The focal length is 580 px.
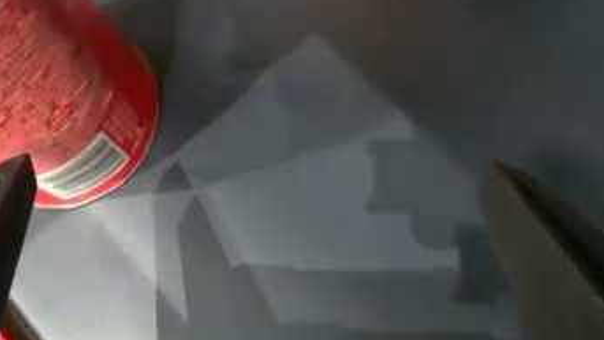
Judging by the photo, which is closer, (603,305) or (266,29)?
(603,305)

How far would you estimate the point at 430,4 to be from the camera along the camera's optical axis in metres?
0.225

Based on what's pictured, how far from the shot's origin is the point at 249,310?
19.2 cm

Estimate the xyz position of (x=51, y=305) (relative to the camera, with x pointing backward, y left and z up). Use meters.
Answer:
(-0.191, 0.088, -0.048)

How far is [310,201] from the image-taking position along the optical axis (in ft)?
0.666

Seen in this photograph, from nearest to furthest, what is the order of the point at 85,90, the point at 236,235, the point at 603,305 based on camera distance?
the point at 603,305
the point at 85,90
the point at 236,235

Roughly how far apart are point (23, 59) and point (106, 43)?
0.044 meters

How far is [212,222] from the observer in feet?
0.656

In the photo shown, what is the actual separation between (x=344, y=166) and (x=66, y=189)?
95mm

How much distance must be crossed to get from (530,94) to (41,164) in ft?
0.545

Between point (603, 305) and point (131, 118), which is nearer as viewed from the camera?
point (603, 305)

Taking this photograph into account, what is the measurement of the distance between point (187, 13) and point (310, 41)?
0.049m

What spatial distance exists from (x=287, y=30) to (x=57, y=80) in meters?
0.104

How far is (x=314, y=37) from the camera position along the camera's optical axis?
0.220 metres

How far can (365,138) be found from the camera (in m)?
0.210

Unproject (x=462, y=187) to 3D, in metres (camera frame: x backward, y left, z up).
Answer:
(-0.207, -0.053, -0.006)

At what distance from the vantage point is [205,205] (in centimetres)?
20.2

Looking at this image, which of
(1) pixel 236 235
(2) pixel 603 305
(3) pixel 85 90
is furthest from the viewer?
(1) pixel 236 235

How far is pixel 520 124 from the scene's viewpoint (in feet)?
0.701

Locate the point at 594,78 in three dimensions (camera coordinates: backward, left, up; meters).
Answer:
(-0.219, -0.100, 0.031)

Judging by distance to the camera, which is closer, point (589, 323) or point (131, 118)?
point (589, 323)

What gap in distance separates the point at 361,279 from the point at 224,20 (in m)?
0.108

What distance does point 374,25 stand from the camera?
22.2cm
